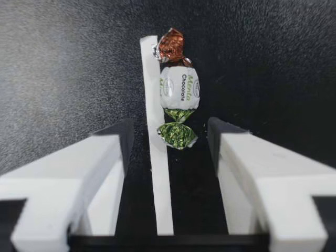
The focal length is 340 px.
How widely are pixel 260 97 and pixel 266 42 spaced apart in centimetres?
2.8

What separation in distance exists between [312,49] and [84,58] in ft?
0.379

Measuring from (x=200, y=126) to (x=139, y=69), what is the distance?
43 millimetres

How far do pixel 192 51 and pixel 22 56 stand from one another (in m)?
0.088

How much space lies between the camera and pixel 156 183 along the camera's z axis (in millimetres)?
175

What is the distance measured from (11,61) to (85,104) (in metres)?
0.045

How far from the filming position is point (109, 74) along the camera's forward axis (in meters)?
0.172

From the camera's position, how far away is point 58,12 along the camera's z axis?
0.562ft

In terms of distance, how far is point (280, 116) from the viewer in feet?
0.556

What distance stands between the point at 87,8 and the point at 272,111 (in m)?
0.108

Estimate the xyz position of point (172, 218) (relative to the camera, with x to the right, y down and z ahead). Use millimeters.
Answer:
(3, 46, 176)

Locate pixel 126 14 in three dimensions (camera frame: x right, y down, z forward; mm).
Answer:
(-20, -59, 169)

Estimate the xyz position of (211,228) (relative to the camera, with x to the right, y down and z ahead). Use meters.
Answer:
(0.023, 0.051, 0.175)

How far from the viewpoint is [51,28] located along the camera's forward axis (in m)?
0.172

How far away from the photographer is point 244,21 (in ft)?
0.548

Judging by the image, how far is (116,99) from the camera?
0.568 feet

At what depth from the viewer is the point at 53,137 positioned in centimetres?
17.7

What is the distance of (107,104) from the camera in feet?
0.569
